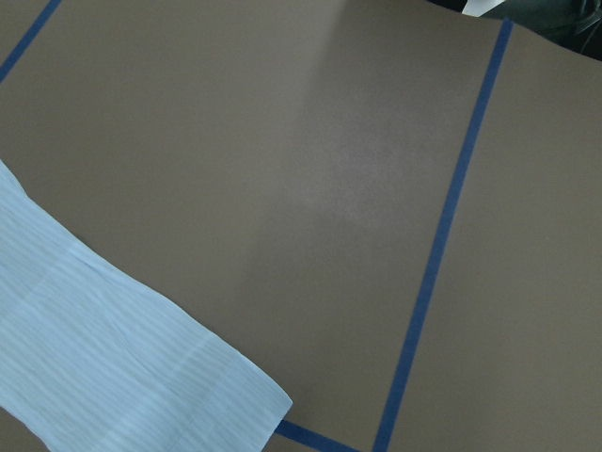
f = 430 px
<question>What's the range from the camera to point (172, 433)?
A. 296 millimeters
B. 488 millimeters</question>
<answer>A.</answer>
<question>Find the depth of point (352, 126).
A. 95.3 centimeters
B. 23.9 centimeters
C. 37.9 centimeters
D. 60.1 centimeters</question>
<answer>C.</answer>
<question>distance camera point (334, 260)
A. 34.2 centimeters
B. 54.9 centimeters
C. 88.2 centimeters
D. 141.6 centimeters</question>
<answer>A.</answer>
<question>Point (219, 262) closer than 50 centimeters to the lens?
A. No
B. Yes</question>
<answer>B.</answer>
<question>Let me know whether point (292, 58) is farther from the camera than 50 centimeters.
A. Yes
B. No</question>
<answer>B.</answer>
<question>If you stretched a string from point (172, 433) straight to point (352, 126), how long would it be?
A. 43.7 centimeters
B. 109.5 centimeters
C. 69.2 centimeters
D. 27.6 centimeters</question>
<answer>D.</answer>
